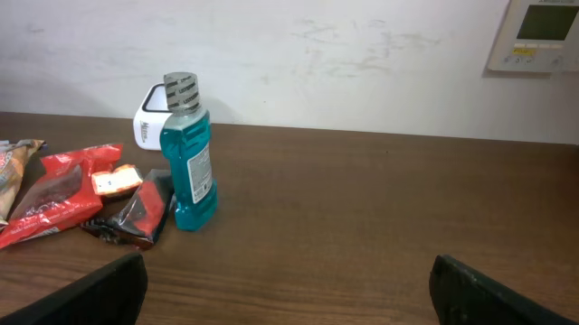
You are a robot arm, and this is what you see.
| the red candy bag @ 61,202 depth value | 323 mm. |
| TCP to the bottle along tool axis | 200 mm. |
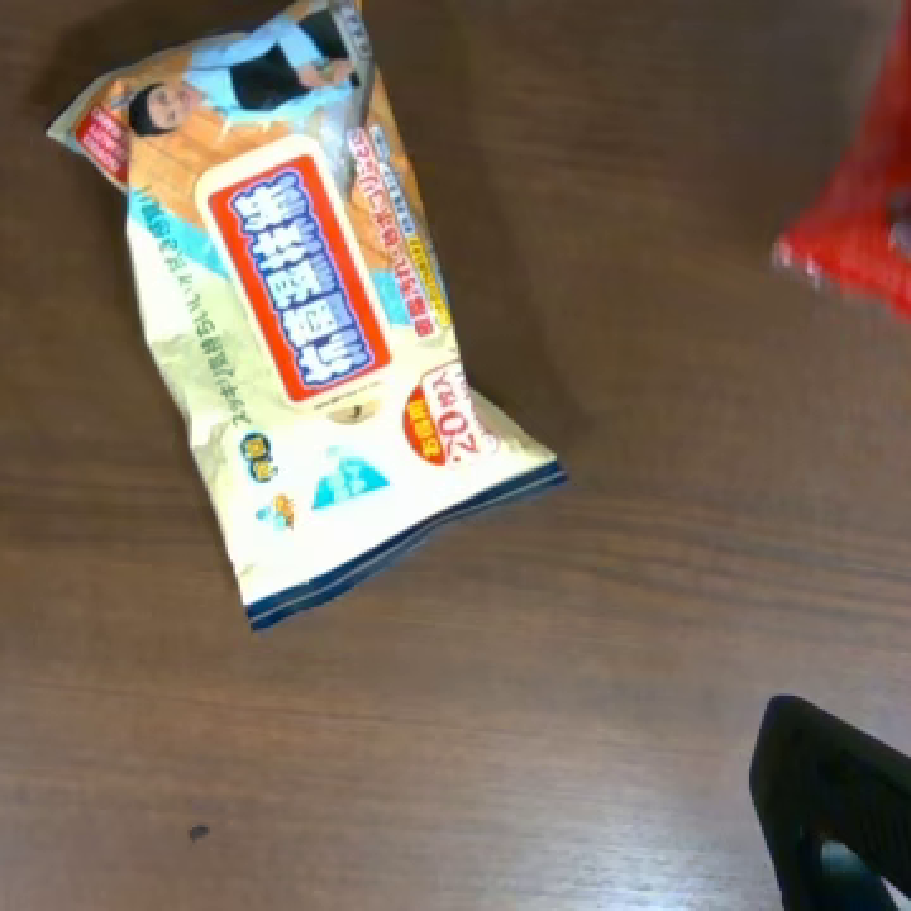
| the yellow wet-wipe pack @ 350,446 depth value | 320 mm. |
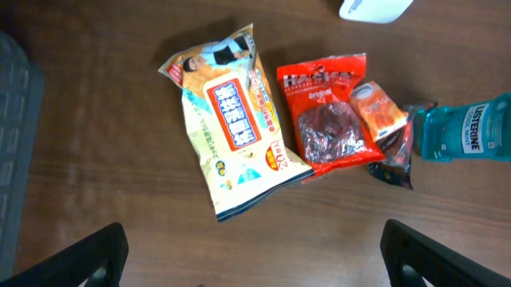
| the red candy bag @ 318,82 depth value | 335 mm. |
